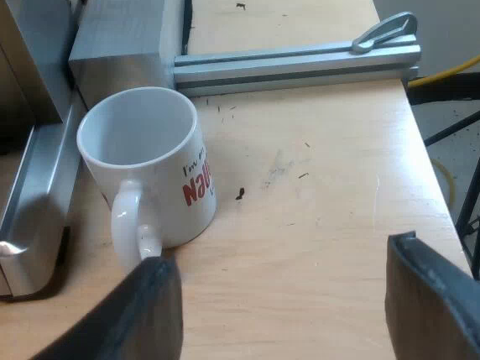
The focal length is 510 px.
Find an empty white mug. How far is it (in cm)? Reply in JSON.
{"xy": [153, 167], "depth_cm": 32.8}
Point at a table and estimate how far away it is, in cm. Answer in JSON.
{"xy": [312, 209], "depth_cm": 41.3}
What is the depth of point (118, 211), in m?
0.32
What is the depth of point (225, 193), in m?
0.43
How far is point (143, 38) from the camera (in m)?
0.45
